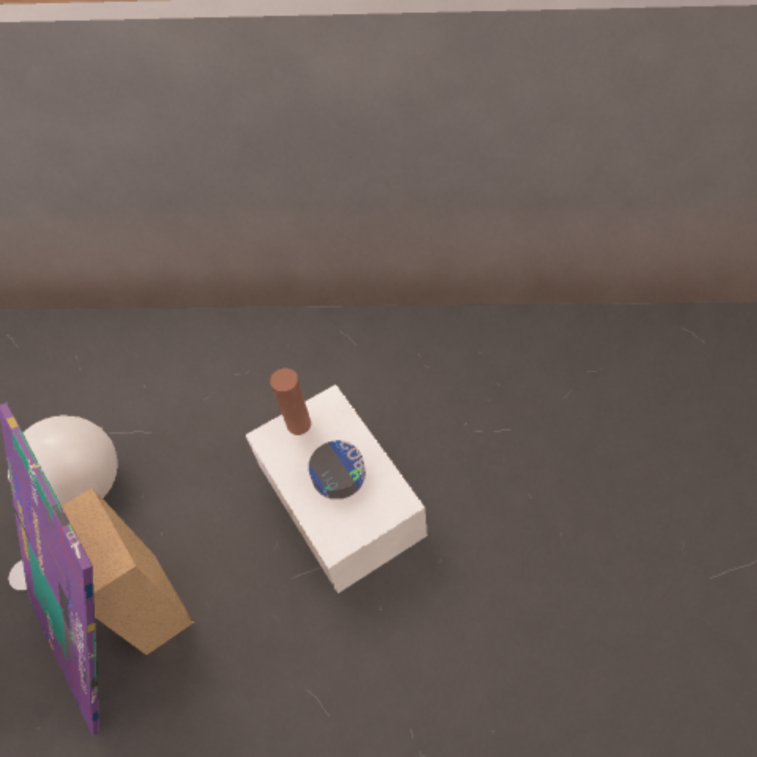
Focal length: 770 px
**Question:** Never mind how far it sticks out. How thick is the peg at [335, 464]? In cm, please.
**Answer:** 3.5 cm

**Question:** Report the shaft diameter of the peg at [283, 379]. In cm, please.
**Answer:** 1.7 cm

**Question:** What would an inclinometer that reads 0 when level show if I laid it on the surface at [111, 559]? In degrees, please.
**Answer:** 0 deg

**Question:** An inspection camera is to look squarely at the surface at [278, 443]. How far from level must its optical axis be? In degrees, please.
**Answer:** 90 deg

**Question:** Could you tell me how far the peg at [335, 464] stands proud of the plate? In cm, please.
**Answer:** 1.4 cm

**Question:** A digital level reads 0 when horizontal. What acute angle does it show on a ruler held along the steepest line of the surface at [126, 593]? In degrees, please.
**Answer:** 90 deg

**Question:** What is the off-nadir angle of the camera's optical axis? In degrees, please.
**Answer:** 33 deg

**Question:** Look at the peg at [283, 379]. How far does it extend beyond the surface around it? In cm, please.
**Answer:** 5.5 cm

